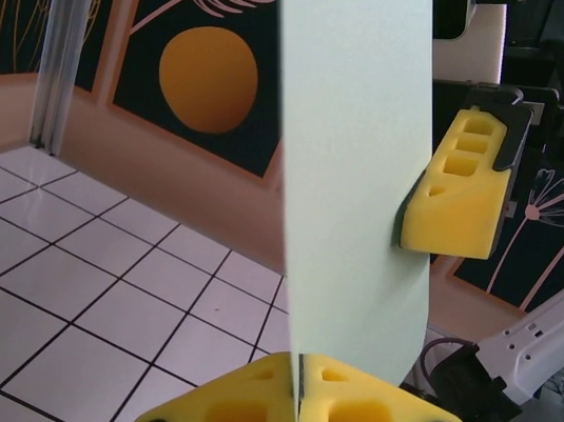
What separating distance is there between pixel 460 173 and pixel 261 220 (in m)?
0.654

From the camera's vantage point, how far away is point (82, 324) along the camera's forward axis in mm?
463

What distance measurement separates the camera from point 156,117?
0.768 metres

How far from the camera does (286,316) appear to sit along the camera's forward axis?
0.632 metres

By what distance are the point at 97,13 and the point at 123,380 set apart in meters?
0.618

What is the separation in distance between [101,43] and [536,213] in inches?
31.52

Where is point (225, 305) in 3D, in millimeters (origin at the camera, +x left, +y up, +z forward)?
(81, -135, 592)

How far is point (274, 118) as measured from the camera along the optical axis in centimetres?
73.1

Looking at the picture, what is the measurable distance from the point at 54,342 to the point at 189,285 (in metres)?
0.199

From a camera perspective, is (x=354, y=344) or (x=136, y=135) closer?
(x=354, y=344)

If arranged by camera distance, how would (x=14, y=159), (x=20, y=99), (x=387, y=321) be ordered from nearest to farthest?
(x=387, y=321)
(x=14, y=159)
(x=20, y=99)

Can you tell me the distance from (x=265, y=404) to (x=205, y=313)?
1.686ft

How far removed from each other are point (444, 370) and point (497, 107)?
0.400 metres

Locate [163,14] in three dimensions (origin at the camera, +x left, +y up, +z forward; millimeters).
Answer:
(198, 331, 711)

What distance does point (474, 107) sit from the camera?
0.536 feet

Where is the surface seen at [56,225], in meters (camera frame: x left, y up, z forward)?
(0.315, -0.021, 0.586)

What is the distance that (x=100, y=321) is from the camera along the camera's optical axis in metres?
0.477

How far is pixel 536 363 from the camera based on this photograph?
0.415 m

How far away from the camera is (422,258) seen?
0.522 feet

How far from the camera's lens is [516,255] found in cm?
71.5

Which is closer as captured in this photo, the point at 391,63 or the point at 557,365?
the point at 391,63

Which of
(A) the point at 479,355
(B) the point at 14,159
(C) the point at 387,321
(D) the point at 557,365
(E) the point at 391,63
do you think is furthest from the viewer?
(B) the point at 14,159
